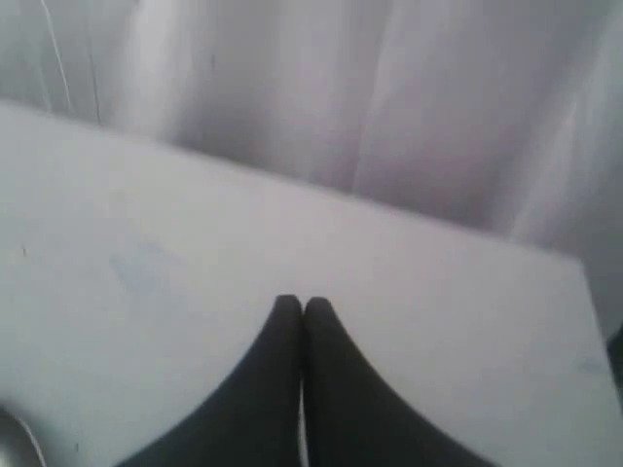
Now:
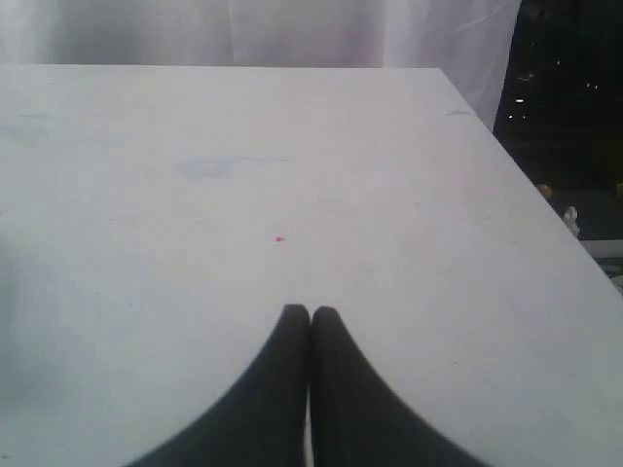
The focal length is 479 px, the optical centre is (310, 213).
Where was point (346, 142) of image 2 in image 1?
[481, 403]
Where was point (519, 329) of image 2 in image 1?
out of view
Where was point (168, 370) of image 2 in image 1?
out of view
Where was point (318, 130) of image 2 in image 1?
[452, 369]
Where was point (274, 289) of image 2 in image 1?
out of view
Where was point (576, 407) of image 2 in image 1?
out of view
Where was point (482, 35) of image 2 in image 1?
out of view
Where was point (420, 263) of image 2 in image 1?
out of view
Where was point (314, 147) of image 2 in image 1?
[446, 401]
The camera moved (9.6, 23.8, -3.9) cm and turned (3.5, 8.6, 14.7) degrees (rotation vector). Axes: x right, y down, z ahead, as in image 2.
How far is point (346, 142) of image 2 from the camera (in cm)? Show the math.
Same point in image 1: (481, 403)
Lens distortion: small
With the camera's turn undone = (481, 403) rotated by (-3.5, -8.6, -14.7) degrees = (452, 387)
Parallax in y = 387 - 142 = 245 px
Pixels from centre = 387 - 213 = 174 px
Depth = (focal length * move down - pixels from centre * move ahead) / parallax = (479 * 23.8 - 174 * (-3.9)) / 245 = (11400.2 - (-678.6)) / 245 = 12078.8 / 245 = 49.3 cm
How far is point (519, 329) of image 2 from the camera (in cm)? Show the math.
Same point in image 1: out of view, so can't triangulate
Depth ≈ 29.6 cm
